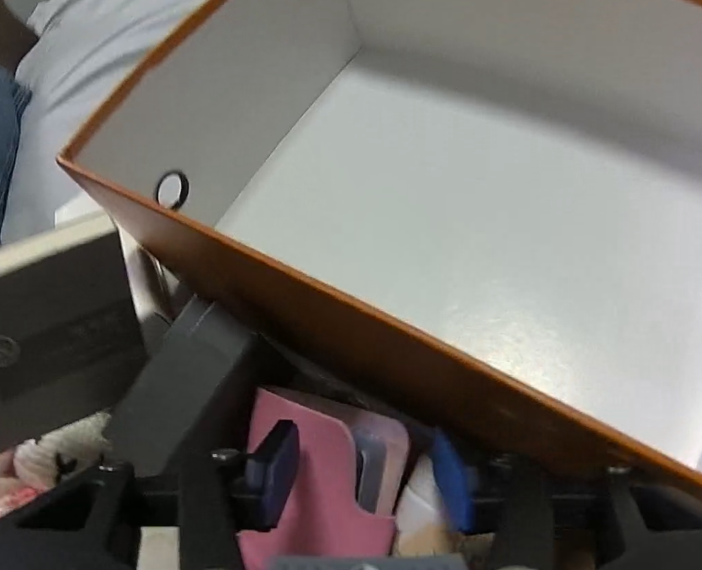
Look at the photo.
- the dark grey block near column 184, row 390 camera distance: 0.178 m
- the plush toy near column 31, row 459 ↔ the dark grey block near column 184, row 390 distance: 0.110 m
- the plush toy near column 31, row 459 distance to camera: 0.204 m
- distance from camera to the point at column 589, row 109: 0.267 m
